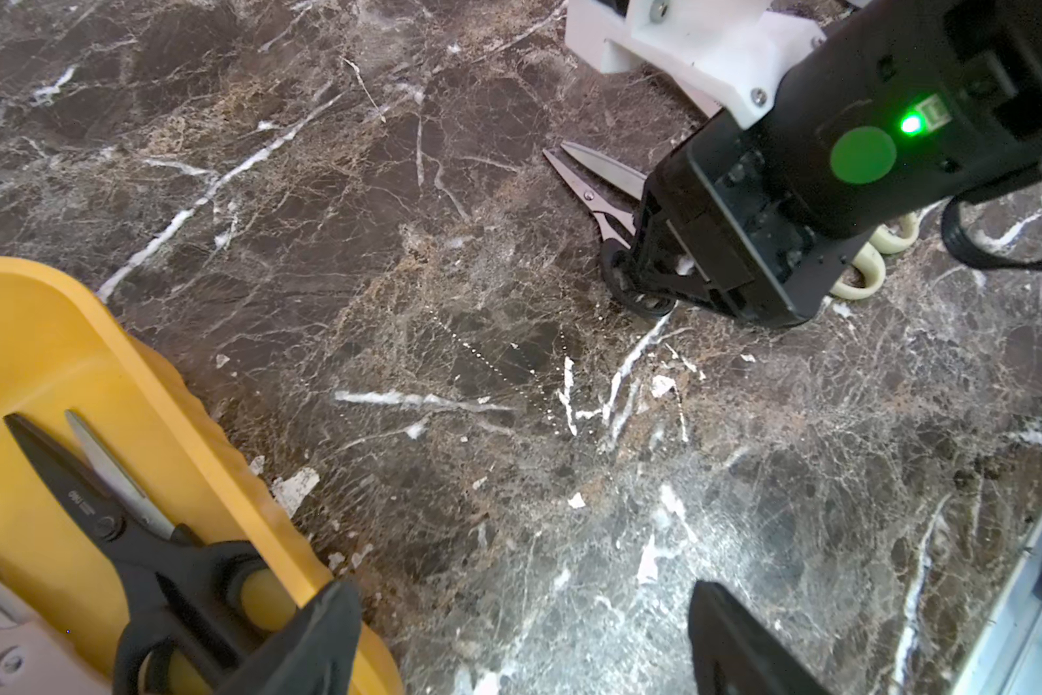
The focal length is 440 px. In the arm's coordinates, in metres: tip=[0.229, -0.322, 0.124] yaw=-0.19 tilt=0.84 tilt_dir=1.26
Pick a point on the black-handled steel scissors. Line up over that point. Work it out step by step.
Black-handled steel scissors: at (181, 581)
Spot straight below the gripper: (492, 567)
Gap right in the image ≈ -0.120 m
Gap up in the image ≈ -0.003 m
Image right, in the arm's axes = (cos(yaw), sin(yaw)) = (cos(-0.19), sin(-0.19)) = (0.982, -0.189)
Image up, in the arm's axes = (-sin(yaw), cos(yaw)) = (0.189, 0.982)
Move = gap right × image right + gap up × image up = -0.120 × (0.982, -0.189) + (-0.003) × (0.189, 0.982) = (-0.118, 0.020) m
Target = tip + move = (0.229, -0.322) + (-0.118, 0.020) = (0.111, -0.302) m
Length of the move = √((-0.118)² + 0.020²) = 0.120 m
Lined up to begin with (within 0.02 m)? 0.120 ≥ 0.02, so no
